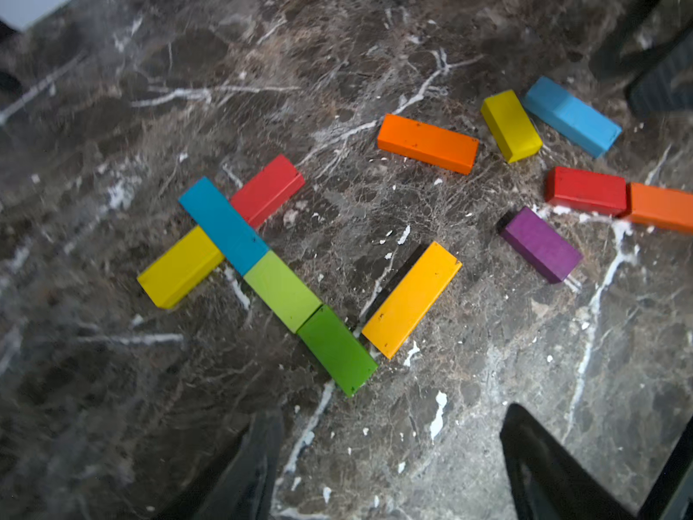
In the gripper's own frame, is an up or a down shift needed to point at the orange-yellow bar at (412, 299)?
down

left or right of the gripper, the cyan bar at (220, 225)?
left

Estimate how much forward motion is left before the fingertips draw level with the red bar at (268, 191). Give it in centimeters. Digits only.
18.4

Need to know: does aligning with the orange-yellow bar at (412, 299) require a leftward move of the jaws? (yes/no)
no

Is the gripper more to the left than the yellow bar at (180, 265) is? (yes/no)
no

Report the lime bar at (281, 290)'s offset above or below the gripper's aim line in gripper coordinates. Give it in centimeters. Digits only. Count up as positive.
-4.0

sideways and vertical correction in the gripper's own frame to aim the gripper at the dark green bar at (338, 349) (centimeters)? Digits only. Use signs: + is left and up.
[+3.6, -6.9]

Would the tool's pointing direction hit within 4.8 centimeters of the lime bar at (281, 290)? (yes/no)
no

